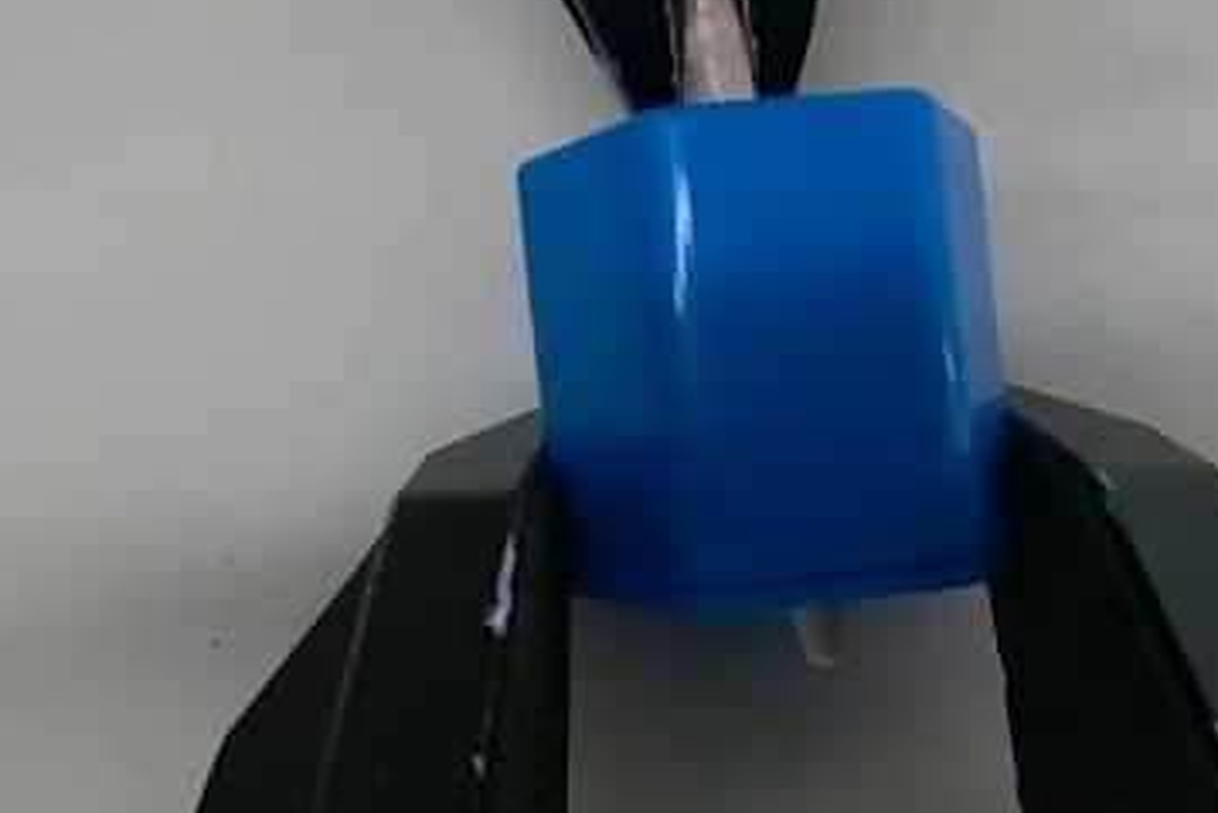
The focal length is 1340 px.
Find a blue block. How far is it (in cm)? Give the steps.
Position in the image: (760, 277)
Edge pixels: (741, 103), (794, 604)
Span in the image = √((794 − 741)² + (604 − 103)²) = 504 px
Physical span ≈ 3.0 cm
Depth = focal length × physical span / span in the image = 1340 × 3.0 / 504 = 8.0 cm
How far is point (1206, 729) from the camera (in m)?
0.060
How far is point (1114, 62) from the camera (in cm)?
10.9
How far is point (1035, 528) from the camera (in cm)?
8.0
